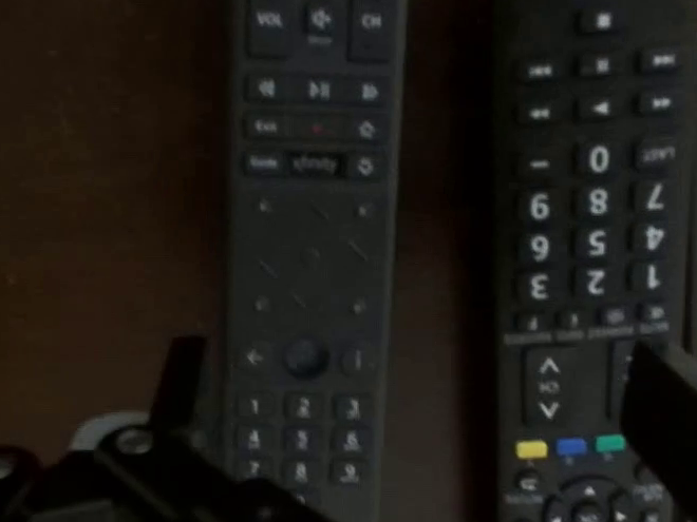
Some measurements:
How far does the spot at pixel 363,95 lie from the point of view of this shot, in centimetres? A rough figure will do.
It's about 19 cm away.
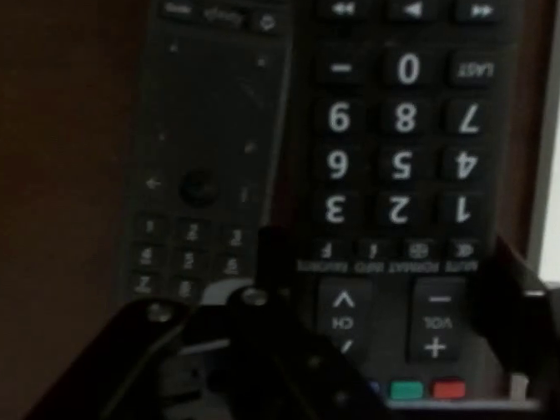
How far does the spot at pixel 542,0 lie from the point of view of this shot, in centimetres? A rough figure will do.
It's about 19 cm away.
